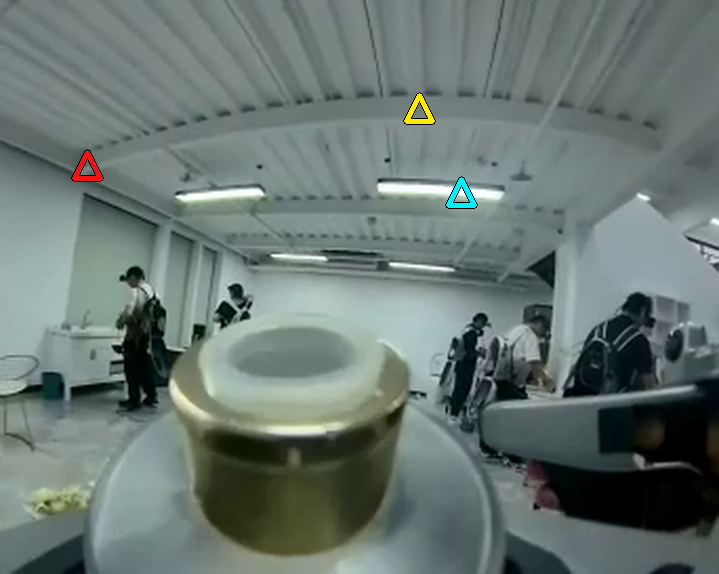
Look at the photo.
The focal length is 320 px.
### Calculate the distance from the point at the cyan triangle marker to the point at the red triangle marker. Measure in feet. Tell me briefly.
Looks like 12.9 feet.

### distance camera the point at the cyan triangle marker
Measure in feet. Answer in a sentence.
It's 9.9 feet away.

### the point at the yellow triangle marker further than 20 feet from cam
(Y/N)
N

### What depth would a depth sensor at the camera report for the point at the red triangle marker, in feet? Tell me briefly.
8.9 feet.

